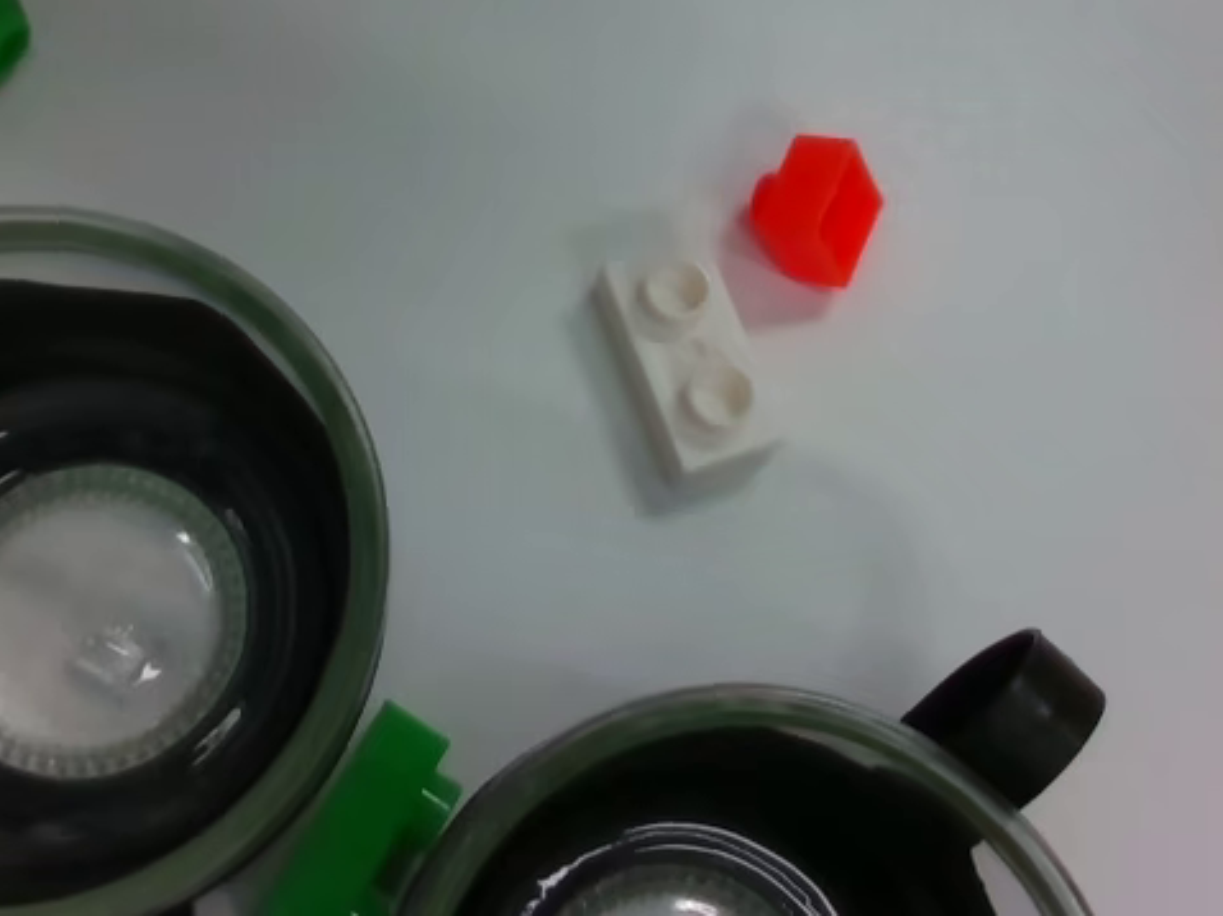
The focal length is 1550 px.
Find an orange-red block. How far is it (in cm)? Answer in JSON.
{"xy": [814, 211], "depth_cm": 21.6}
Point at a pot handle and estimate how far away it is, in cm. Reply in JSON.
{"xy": [1019, 710], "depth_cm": 17.3}
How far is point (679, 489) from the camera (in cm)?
21.6
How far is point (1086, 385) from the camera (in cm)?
22.8
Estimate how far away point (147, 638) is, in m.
0.20
